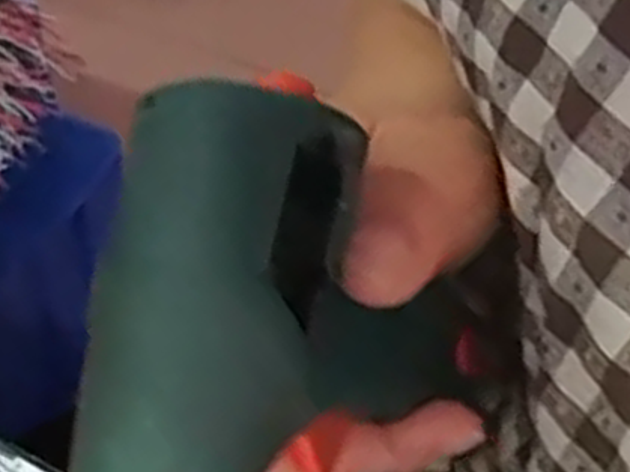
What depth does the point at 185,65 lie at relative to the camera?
1.62 m

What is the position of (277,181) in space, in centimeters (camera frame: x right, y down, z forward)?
(-0.6, -0.9, 18.1)

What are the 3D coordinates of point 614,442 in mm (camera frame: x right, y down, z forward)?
(57, 40, 224)

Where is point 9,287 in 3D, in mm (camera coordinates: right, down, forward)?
(-263, 45, 914)

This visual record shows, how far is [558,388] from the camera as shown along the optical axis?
0.23 m

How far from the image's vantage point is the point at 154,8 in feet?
5.36

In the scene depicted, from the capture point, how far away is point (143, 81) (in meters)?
1.62

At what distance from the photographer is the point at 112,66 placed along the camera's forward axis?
1.63 meters

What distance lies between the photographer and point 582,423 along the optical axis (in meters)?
0.23

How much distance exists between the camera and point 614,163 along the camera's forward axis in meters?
0.21

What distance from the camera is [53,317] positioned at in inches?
37.84

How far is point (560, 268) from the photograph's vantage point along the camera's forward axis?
0.22m
